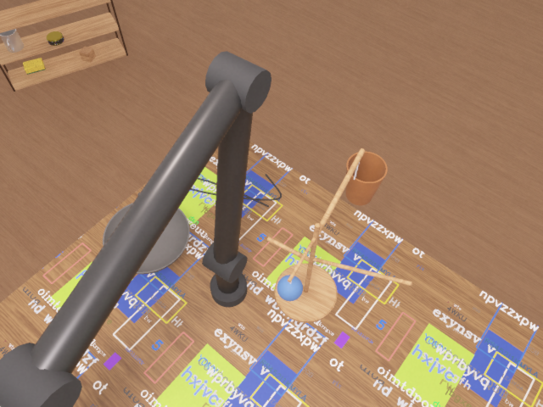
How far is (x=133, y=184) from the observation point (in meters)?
2.27

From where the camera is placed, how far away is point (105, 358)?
91.1 cm

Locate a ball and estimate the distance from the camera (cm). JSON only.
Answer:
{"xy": [289, 288], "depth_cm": 76.4}

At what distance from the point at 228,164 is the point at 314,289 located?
412 mm

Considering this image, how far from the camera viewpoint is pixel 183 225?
104.2 cm

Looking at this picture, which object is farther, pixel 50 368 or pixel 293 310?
pixel 293 310

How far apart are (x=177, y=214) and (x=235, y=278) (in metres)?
0.25

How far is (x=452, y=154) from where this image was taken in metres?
2.40

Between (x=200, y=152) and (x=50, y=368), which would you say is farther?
(x=200, y=152)

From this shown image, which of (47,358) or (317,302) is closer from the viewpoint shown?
(47,358)

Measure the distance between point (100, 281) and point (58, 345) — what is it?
2.69 inches

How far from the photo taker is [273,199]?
1117mm

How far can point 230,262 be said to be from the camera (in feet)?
2.78

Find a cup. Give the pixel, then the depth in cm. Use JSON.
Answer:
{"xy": [367, 173], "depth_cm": 100.0}

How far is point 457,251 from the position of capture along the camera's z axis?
6.868 ft

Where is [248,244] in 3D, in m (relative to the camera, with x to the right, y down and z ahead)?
(-0.051, 0.091, 1.053)

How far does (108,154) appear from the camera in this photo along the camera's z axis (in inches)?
93.52

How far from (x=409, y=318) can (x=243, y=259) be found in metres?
0.37

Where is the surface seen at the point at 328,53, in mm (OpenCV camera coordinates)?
(339, -887, 2829)
